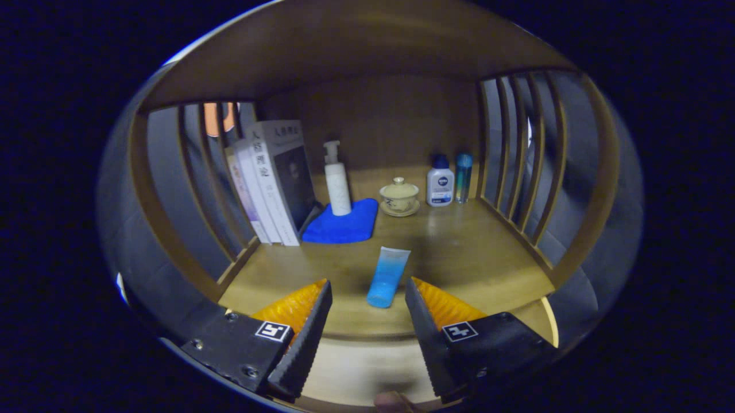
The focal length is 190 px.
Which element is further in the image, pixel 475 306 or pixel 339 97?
pixel 339 97

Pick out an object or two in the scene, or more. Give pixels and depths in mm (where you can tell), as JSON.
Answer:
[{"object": "blue tube", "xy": [387, 276]}, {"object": "countertop", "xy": [470, 253], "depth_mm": 252}]

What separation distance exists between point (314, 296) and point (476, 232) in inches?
11.73

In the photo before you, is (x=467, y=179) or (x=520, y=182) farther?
(x=467, y=179)

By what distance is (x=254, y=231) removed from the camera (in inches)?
12.72

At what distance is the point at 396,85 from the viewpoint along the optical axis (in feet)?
1.00

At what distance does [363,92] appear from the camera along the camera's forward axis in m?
0.31

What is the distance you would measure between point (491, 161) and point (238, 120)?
0.57 meters

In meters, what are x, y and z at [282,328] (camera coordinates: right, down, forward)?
(-0.044, 0.068, 0.063)

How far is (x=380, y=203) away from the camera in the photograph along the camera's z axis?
0.44m

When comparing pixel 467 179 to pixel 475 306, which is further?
pixel 467 179

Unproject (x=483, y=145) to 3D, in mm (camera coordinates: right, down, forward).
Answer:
(259, -169, 353)

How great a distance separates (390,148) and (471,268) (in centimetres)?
30.9

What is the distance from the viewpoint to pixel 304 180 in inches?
14.69

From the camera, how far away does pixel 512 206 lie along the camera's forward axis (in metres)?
0.28

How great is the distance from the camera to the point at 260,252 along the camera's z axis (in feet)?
0.99

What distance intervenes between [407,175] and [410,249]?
203mm

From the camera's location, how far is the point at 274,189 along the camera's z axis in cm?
27.5
